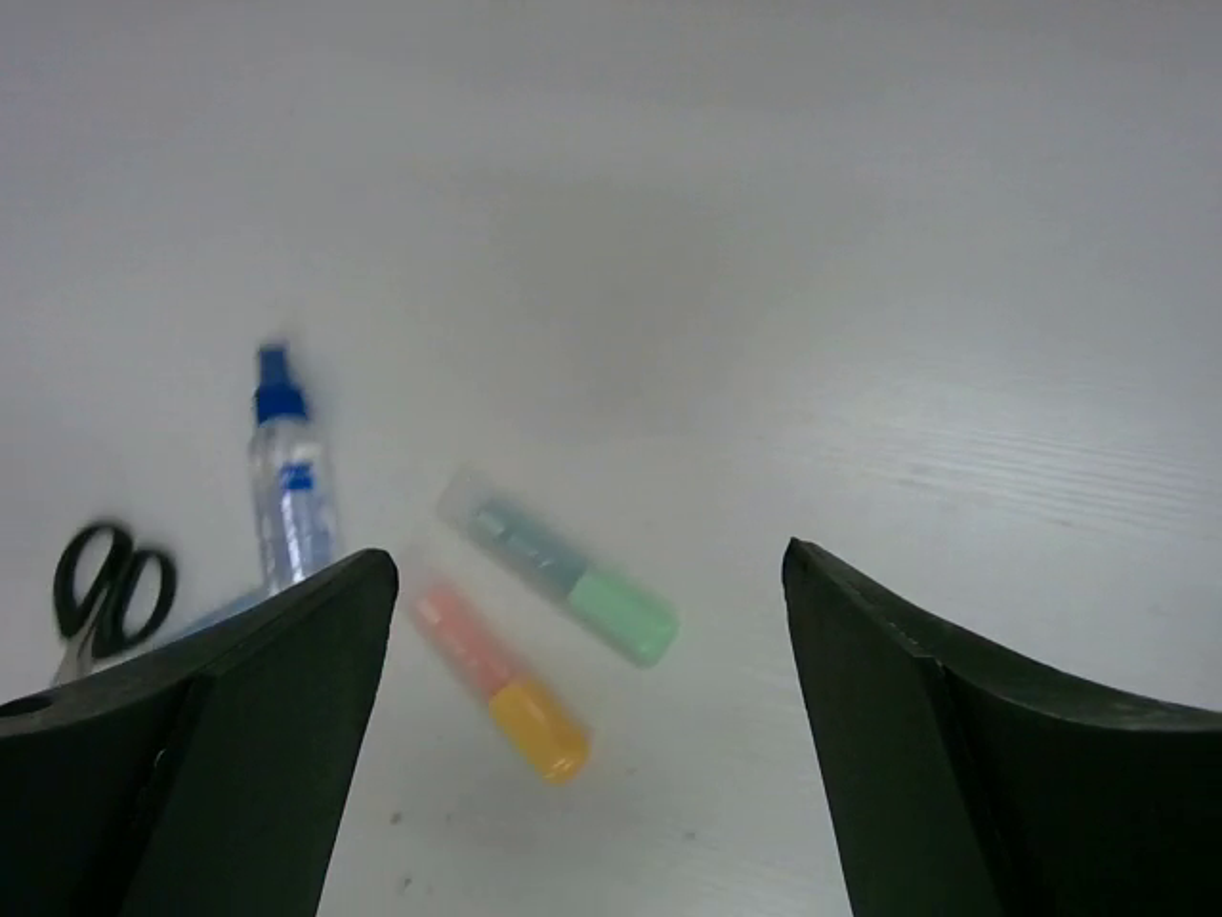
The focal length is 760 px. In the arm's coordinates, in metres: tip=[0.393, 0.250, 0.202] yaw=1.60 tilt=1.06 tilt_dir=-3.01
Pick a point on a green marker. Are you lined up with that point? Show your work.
Green marker: at (638, 621)
Spot straight below the gripper: (675, 582)
Offset right in the picture ~ -0.014 m
Offset up in the picture ~ -0.017 m
Picture right, in the arm's axes = (cos(yaw), sin(yaw)) = (cos(1.60), sin(1.60)) = (-0.029, 1.000)
Picture up, in the arm's axes = (-sin(yaw), cos(yaw)) = (-1.000, -0.029)
Move = offset right * picture right + offset up * picture up = -0.014 * (-0.029, 1.000) + (-0.017) * (-1.000, -0.029) = (0.017, -0.014) m
Goal = tip + move = (0.393, 0.250) + (0.017, -0.014) = (0.410, 0.236) m
Distance to move = sqrt(0.017**2 + (-0.014)**2) = 0.022 m
Lined up (within 0.02 m)? 0.022 >= 0.02, so no
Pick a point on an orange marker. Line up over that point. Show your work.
Orange marker: at (524, 707)
Spot straight below the gripper: (675, 582)
Offset right in the picture ~ -0.063 m
Offset up in the picture ~ -0.051 m
Picture right, in the arm's axes = (cos(yaw), sin(yaw)) = (cos(1.60), sin(1.60)) = (-0.029, 1.000)
Picture up, in the arm's axes = (-sin(yaw), cos(yaw)) = (-1.000, -0.029)
Move = offset right * picture right + offset up * picture up = -0.063 * (-0.029, 1.000) + (-0.051) * (-1.000, -0.029) = (0.053, -0.062) m
Goal = tip + move = (0.393, 0.250) + (0.053, -0.062) = (0.446, 0.188) m
Distance to move = sqrt(0.053**2 + (-0.062)**2) = 0.082 m
Lined up already (within 0.02 m)? 0.082 >= 0.02, so no
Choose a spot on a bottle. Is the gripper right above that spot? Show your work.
Bottle: at (294, 514)
Spot straight below the gripper: (675, 582)
Offset right in the picture ~ -0.163 m
Offset up in the picture ~ 0.030 m
Picture right, in the arm's axes = (cos(yaw), sin(yaw)) = (cos(1.60), sin(1.60)) = (-0.029, 1.000)
Picture up, in the arm's axes = (-sin(yaw), cos(yaw)) = (-1.000, -0.029)
Move = offset right * picture right + offset up * picture up = -0.163 * (-0.029, 1.000) + 0.030 * (-1.000, -0.029) = (-0.025, -0.164) m
Goal = tip + move = (0.393, 0.250) + (-0.025, -0.164) = (0.368, 0.086) m
Distance to move = sqrt((-0.025)**2 + (-0.164)**2) = 0.166 m
Lined up (within 0.02 m)? 0.166 >= 0.02, so no
